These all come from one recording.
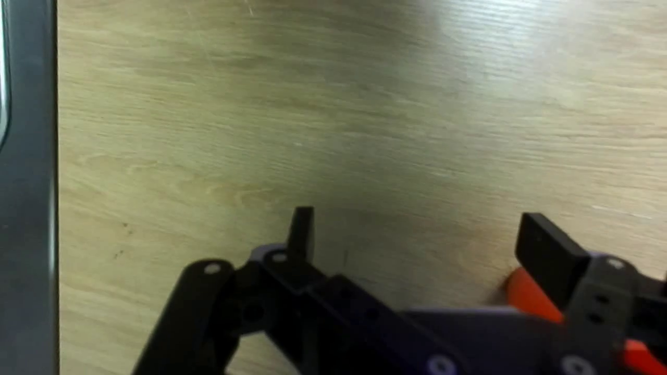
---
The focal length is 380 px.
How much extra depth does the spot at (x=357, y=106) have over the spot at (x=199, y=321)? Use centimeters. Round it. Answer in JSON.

{"value_cm": 21}

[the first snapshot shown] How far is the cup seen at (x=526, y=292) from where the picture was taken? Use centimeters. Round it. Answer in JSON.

{"value_cm": 28}

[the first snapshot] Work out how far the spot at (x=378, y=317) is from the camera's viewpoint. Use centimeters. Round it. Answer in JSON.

{"value_cm": 8}

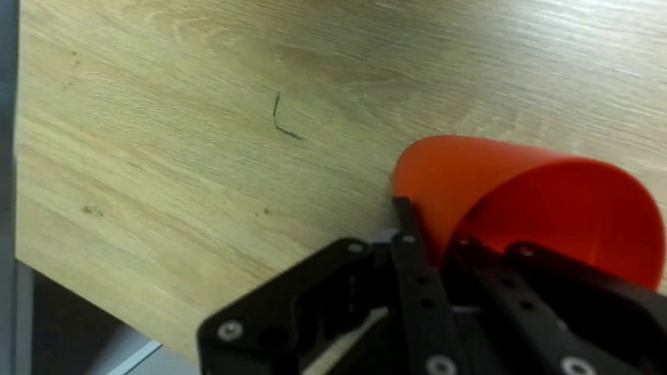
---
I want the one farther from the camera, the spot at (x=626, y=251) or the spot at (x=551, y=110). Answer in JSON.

{"value": "spot at (x=551, y=110)"}

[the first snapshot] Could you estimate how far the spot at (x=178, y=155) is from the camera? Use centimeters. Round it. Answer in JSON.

{"value_cm": 34}

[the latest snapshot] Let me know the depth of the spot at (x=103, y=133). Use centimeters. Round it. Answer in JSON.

{"value_cm": 36}

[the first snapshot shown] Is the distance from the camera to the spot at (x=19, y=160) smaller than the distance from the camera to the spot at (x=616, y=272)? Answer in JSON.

{"value": false}

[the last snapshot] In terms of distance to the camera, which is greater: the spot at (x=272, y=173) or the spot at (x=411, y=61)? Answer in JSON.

{"value": "spot at (x=272, y=173)"}

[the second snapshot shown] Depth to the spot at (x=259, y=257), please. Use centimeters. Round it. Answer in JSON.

{"value_cm": 33}

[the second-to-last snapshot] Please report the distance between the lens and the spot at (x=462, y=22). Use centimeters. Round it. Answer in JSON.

{"value_cm": 28}

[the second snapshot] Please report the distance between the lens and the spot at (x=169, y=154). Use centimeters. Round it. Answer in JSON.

{"value_cm": 34}

